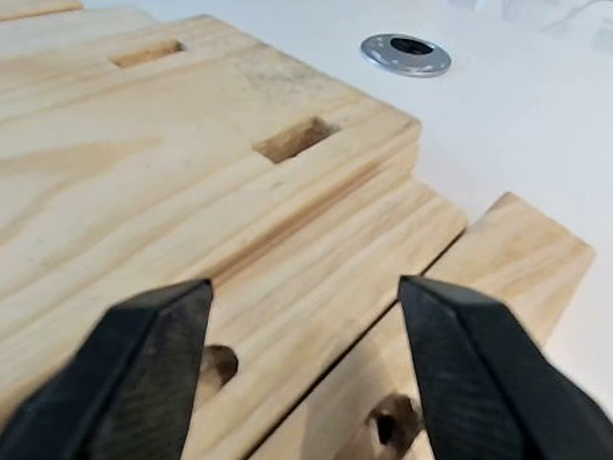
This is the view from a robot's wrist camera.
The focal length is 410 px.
The z-distance from the camera to the spot at x=38, y=337 is 87 mm.
The distance from the camera to the spot at x=230, y=42 is 209 mm.
When the spot at x=404, y=298 and the spot at x=150, y=353 are compared by distance to the camera, the closer is the spot at x=150, y=353.
The distance from the camera to the spot at x=424, y=65 is 280 mm.
The spot at x=323, y=417 sits 87 mm from the camera.
